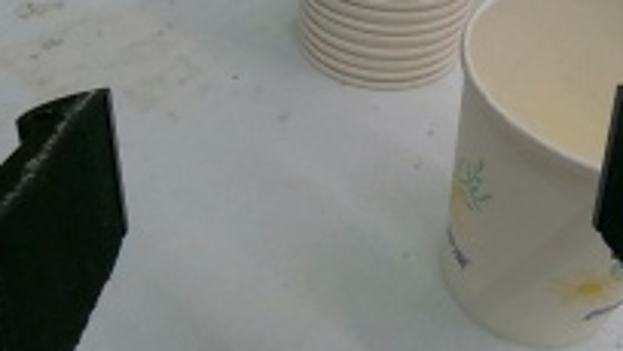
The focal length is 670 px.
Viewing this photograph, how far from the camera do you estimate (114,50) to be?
0.924ft

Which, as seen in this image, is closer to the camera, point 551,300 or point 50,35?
point 551,300

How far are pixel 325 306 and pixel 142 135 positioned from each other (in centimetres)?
9.8

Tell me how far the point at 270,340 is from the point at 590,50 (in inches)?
4.81

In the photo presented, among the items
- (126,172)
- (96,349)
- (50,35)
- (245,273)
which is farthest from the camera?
(50,35)

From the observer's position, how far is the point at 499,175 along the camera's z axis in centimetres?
15.5

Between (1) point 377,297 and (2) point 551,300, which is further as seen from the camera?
(1) point 377,297

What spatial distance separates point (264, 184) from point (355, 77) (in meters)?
0.065

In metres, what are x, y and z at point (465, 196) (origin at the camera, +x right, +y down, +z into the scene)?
(0.040, 0.006, 0.172)

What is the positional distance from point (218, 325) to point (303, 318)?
0.082ft

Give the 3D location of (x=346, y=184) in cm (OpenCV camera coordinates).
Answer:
(1.2, 0.3, 23.3)

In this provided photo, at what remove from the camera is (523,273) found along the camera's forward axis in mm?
169

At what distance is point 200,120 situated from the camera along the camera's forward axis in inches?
9.95

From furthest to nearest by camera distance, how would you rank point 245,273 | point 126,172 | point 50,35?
point 50,35 > point 126,172 > point 245,273

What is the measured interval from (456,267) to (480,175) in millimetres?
40

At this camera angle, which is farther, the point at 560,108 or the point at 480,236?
the point at 560,108

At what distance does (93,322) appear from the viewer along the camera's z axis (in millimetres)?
192

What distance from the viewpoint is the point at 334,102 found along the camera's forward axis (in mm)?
263

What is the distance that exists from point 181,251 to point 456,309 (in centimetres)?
8.7

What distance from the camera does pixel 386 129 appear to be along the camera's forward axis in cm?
25.3

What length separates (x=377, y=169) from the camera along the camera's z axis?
0.238 meters

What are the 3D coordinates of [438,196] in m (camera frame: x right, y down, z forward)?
(0.044, 0.007, 0.230)

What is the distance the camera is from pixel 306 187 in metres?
0.231
